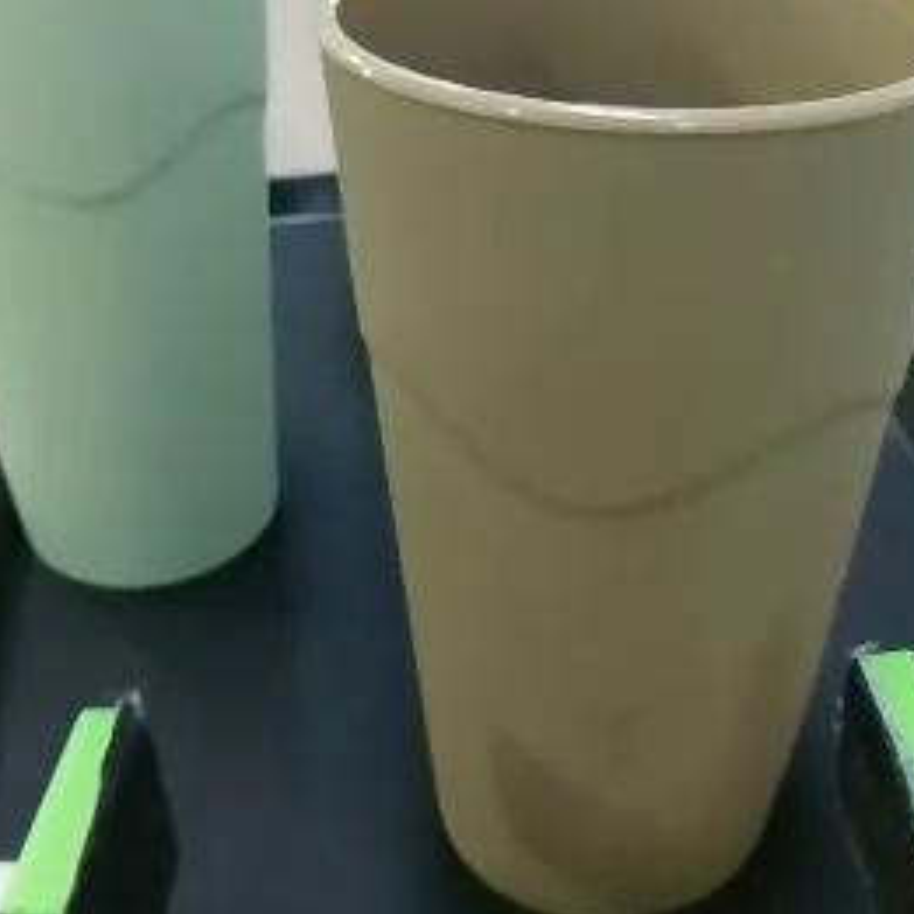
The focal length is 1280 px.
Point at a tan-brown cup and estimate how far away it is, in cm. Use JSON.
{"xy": [660, 425], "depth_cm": 14.5}
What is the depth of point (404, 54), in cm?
18.4
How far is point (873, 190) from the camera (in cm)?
13.4
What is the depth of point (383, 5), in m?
0.18
